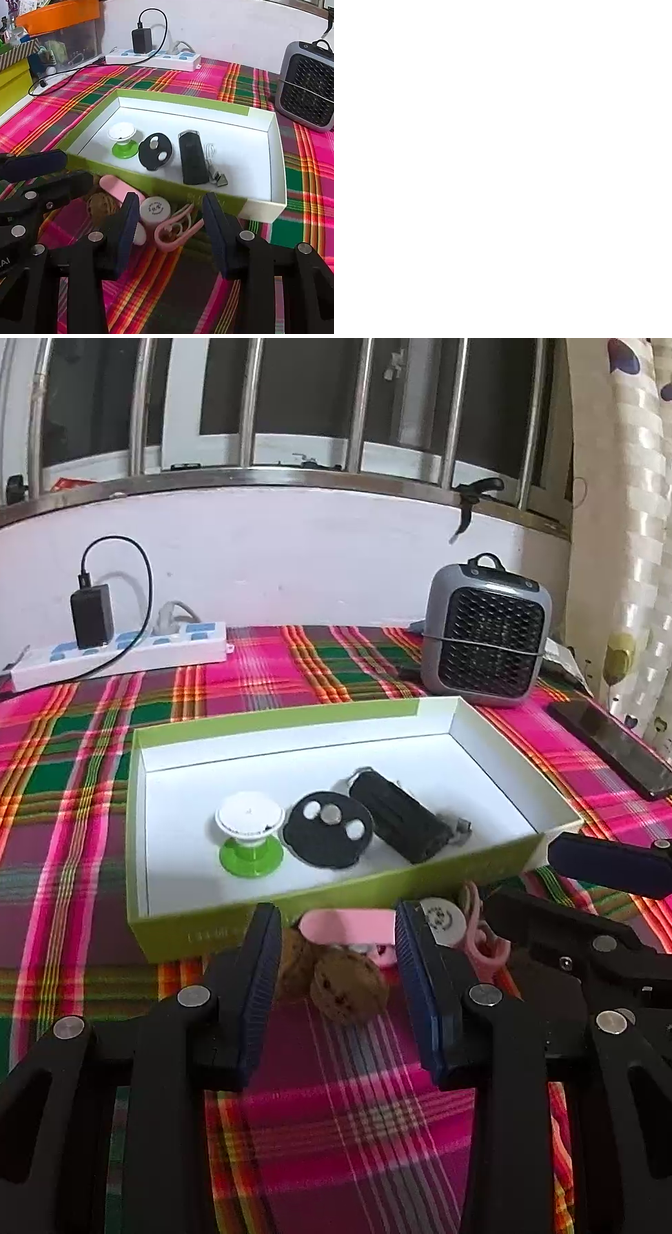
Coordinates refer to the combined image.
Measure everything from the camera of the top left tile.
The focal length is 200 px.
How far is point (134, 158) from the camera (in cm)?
23.5
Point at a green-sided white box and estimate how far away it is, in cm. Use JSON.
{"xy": [276, 157], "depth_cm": 20.3}
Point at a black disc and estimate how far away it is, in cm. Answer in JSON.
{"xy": [155, 151], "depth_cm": 21.9}
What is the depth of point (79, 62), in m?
0.54
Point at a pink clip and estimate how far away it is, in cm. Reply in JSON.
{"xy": [175, 231], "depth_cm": 15.7}
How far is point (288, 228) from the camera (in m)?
0.16
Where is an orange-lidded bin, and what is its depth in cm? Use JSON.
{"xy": [60, 25], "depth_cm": 39.7}
